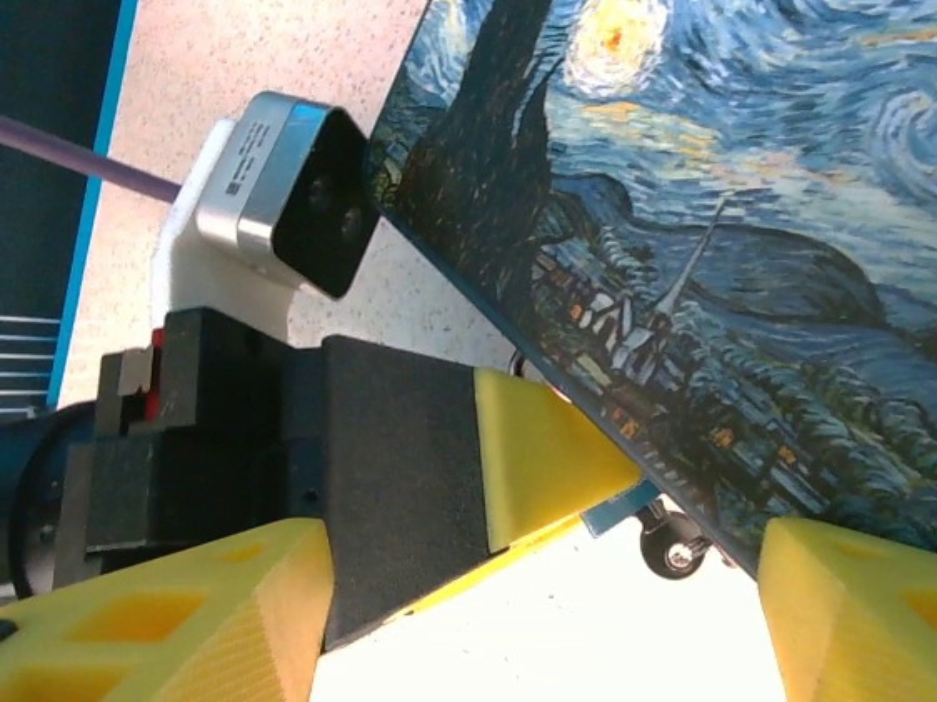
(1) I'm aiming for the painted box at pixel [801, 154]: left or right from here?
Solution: Right
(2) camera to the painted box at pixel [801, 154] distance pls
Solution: About 89 millimetres
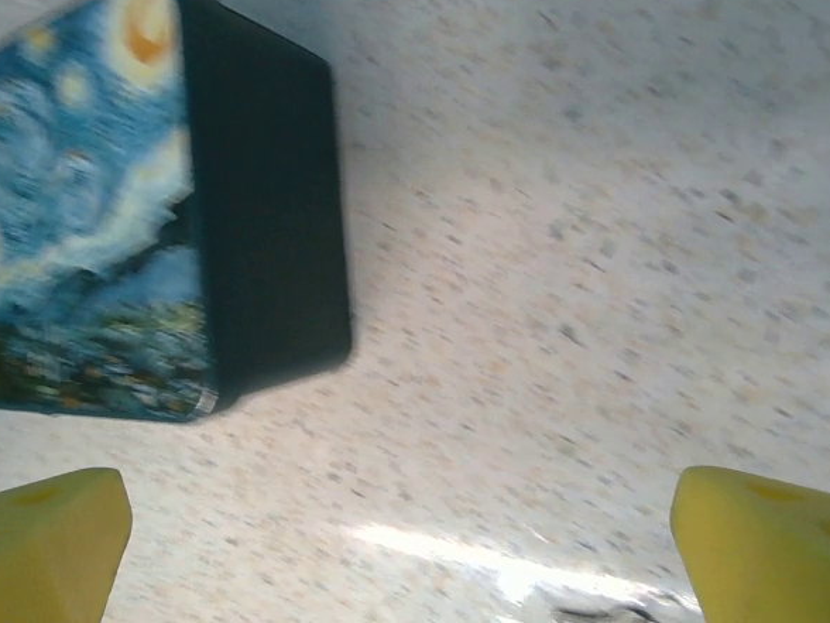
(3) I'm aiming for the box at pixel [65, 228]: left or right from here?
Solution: Left
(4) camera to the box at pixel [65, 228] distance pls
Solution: About 175 millimetres
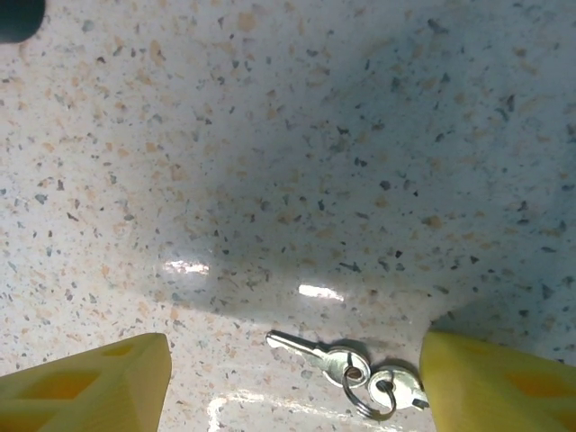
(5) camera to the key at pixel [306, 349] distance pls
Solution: About 101 millimetres
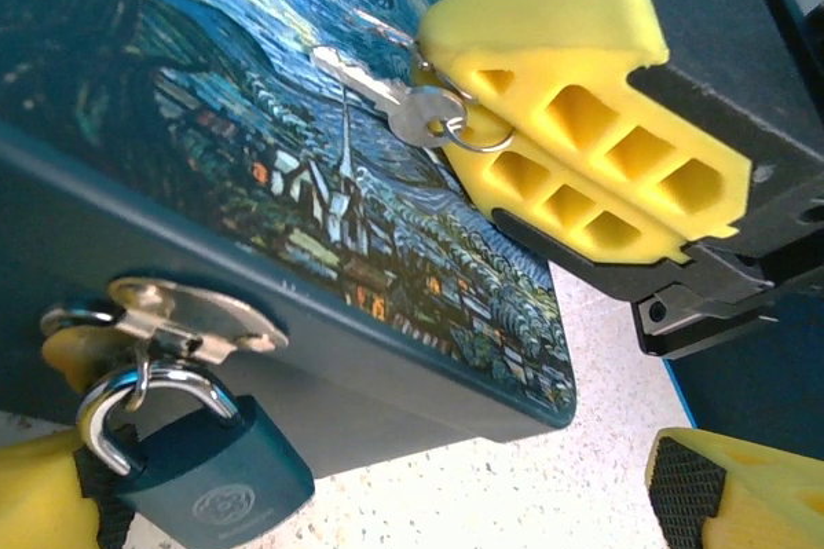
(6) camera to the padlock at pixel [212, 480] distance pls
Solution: About 77 millimetres
